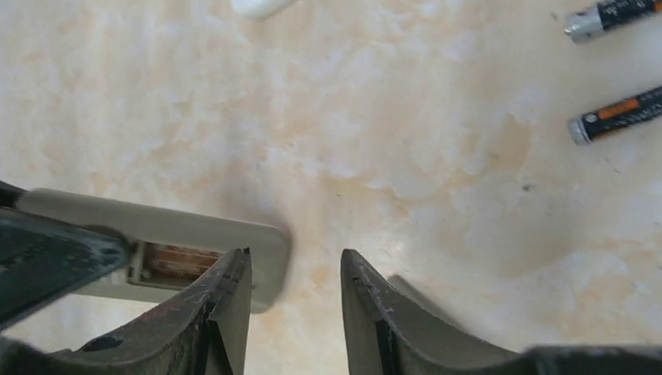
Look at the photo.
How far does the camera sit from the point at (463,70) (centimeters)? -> roughly 18.0 cm
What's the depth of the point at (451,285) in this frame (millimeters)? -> roughly 185 mm
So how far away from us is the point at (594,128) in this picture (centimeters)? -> roughly 14.5 cm
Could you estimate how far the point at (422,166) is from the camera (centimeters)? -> roughly 19.1 cm
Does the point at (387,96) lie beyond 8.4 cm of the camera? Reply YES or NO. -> YES
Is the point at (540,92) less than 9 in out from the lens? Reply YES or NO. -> YES
